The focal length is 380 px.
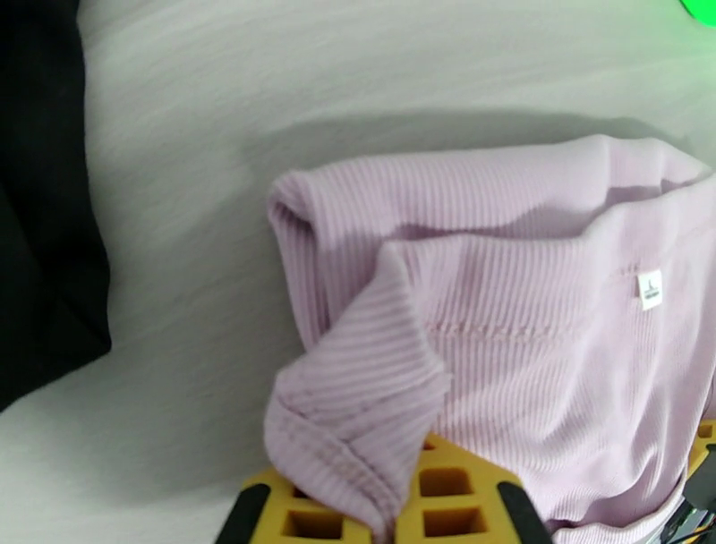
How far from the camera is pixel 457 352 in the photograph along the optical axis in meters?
0.085

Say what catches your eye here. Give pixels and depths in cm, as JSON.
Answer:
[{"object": "small white label", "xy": [651, 287], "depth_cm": 11.0}, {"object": "shirt", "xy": [501, 295], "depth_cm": 8.5}]

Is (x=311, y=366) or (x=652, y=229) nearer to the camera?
(x=311, y=366)

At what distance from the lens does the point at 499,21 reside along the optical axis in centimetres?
9.0

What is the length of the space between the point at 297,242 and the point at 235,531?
2.29 inches

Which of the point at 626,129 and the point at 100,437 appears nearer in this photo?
the point at 100,437

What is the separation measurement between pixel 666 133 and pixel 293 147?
167 mm

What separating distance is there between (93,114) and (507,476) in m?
0.118

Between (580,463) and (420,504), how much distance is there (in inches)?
3.47

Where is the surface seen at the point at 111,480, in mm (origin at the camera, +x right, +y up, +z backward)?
(-72, -60, -68)

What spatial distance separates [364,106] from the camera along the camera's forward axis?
0.081 metres

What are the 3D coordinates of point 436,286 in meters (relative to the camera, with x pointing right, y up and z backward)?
(0.014, -0.005, -0.082)

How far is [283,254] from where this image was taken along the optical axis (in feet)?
0.253

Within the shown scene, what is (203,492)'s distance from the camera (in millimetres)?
77

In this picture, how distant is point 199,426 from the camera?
76 mm

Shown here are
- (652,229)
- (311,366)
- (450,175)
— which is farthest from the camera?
(652,229)

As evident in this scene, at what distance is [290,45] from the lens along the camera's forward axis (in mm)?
73

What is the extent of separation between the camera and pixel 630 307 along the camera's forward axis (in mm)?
109
